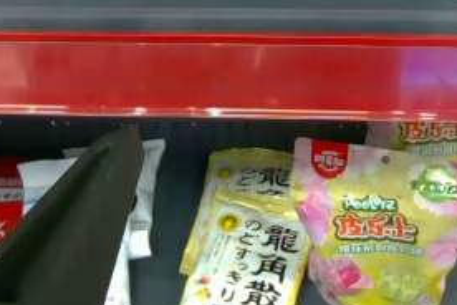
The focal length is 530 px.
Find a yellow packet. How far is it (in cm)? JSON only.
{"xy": [244, 280], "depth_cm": 59.5}
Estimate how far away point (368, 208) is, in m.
0.501
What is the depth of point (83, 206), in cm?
9.9
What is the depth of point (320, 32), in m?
0.245
